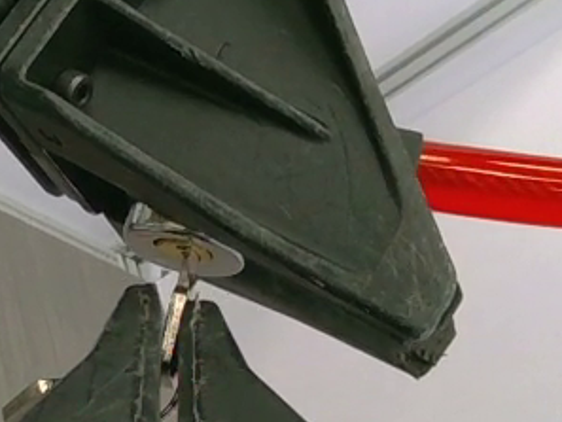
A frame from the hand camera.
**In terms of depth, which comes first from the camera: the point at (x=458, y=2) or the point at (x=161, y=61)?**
the point at (x=161, y=61)

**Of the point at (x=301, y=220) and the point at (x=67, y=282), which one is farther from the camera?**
the point at (x=67, y=282)

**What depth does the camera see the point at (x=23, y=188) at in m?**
0.925 m

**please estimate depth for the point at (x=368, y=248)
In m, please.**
0.134 m

